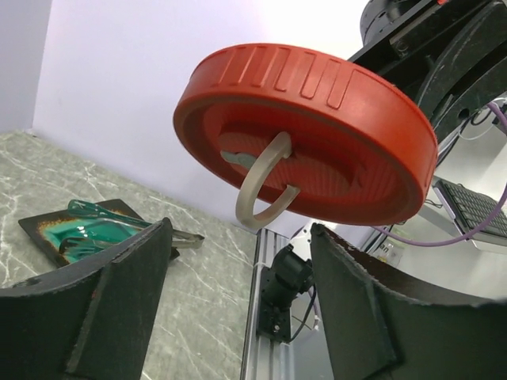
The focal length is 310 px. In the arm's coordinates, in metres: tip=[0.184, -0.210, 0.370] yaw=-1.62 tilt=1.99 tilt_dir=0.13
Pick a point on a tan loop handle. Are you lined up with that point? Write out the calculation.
Tan loop handle: pixel (279, 150)
Going straight down, the gripper lands at: (240, 228)
Error right in the picture ≈ -0.002 m
Error up in the picture ≈ -0.017 m (measured parallel to the ground, though from here the point appears above the landing spot)
Picture right, in the arm's axes = (cos(yaw), sin(yaw)) = (cos(-1.62), sin(-1.62)) = (-0.049, -0.999)
Picture up, in the arm's axes = (-sin(yaw), cos(yaw)) = (0.999, -0.049)
Move = error right * picture right + error up * picture up = -0.002 * (-0.049, -0.999) + (-0.017) * (0.999, -0.049) = (-0.017, 0.003) m
New position = tip + move = (0.184, -0.210) + (-0.017, 0.003) = (0.167, -0.207) m
Length of the move = sqrt((-0.017)^2 + 0.003^2) = 0.017 m
Lined up (within 0.02 m)? 0.017 < 0.02, so yes
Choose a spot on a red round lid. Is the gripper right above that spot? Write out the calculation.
Red round lid: pixel (361, 161)
Going straight down, the gripper lands at: (240, 228)
Error right in the picture ≈ 0.029 m
Error up in the picture ≈ -0.017 m (measured parallel to the ground, though from here the point appears above the landing spot)
Picture right, in the arm's axes = (cos(yaw), sin(yaw)) = (cos(-1.62), sin(-1.62)) = (-0.049, -0.999)
Picture up, in the arm's axes = (-sin(yaw), cos(yaw)) = (0.999, -0.049)
Move = error right * picture right + error up * picture up = 0.029 * (-0.049, -0.999) + (-0.017) * (0.999, -0.049) = (-0.018, -0.028) m
New position = tip + move = (0.184, -0.210) + (-0.018, -0.028) = (0.166, -0.238) m
Length of the move = sqrt((-0.018)^2 + (-0.028)^2) = 0.033 m
Lined up (within 0.02 m)? 0.033 >= 0.02, so no
